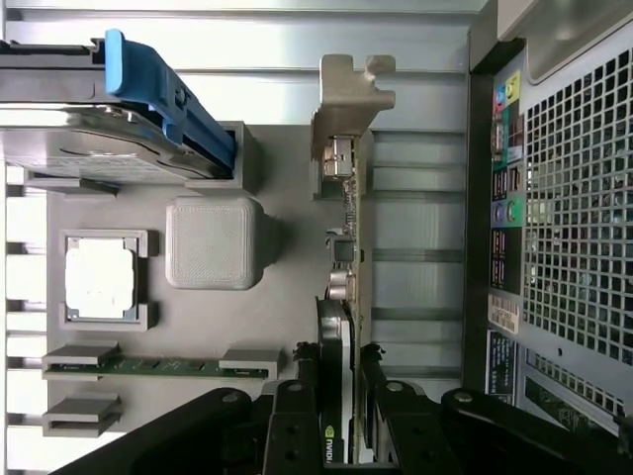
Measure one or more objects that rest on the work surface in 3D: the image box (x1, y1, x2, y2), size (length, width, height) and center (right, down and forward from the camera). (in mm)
gray plastic holder: [219, 349, 283, 380]; [37, 13, 26]; [-41, 80, 249] mm
gray plastic holder: [43, 393, 122, 438]; [40, 18, 24]; [-151, 115, 249] mm
gray plastic holder: [43, 340, 121, 382]; [38, 18, 25]; [-150, 79, 249] mm

